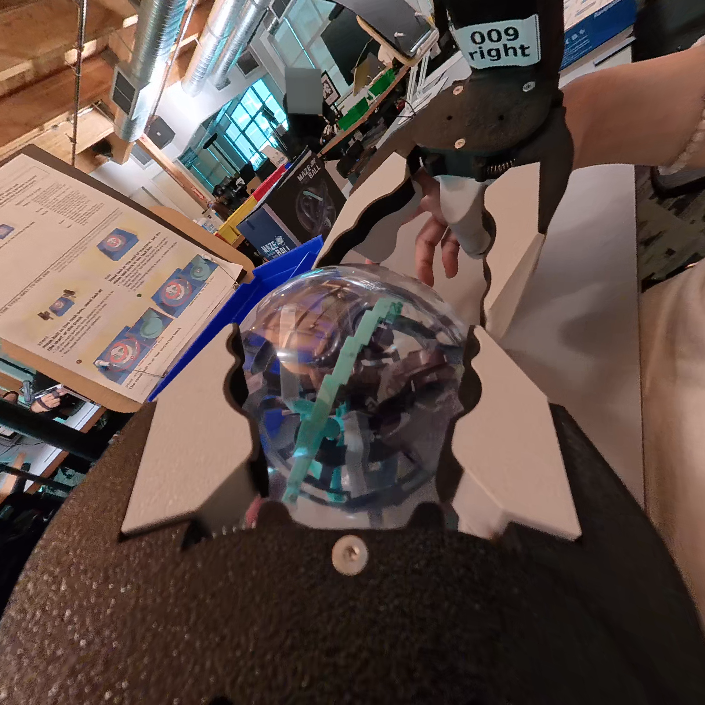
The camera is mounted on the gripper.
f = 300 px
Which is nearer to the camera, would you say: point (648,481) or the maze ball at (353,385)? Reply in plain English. Measured from the camera, the closer of point (648,481) and the maze ball at (353,385) is the maze ball at (353,385).
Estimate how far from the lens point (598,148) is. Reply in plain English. From the lens, point (598,148) is about 20.5 centimeters away.
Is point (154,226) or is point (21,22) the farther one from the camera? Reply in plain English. Comparing how far point (154,226) and point (21,22) are from the camera, the farther is point (21,22).
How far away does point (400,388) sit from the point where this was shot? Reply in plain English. From the viewpoint of this photo, point (400,388) is 13.0 centimeters away.
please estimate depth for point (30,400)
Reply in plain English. In this image, the depth of point (30,400) is roughly 147.9 centimeters.
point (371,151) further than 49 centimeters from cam yes
